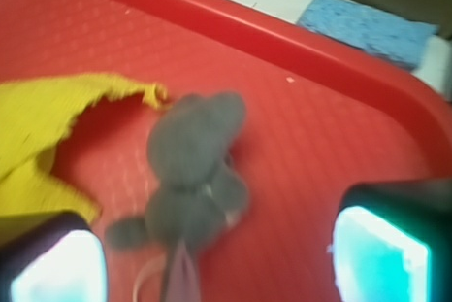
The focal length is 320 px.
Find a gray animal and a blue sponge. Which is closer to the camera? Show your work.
Gray animal: pixel (191, 181), depth ≈ 11.7 cm
Blue sponge: pixel (369, 30), depth ≈ 16.2 cm
Comparison: 11.7 < 16.2
Answer: gray animal
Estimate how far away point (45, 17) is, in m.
0.181
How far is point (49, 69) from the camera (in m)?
0.171
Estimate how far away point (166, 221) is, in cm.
11.7
